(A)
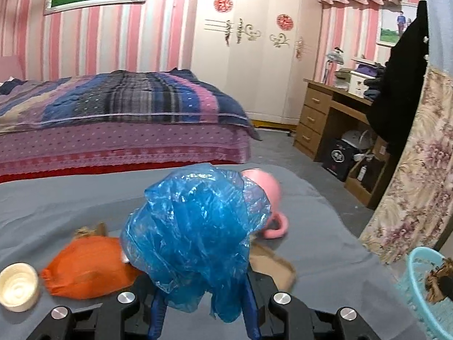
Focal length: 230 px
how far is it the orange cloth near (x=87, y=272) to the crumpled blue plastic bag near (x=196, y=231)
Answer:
Roughly 177 millimeters.
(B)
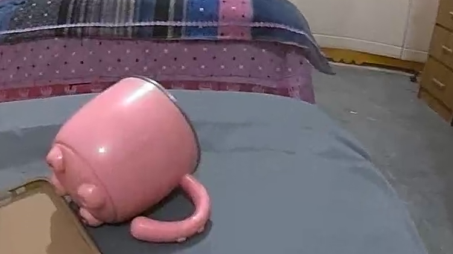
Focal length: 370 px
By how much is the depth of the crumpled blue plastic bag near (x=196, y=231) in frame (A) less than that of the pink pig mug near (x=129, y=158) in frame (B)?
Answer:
116 millimeters.
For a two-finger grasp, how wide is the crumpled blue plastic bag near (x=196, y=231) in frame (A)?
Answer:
Roughly 51 millimeters.
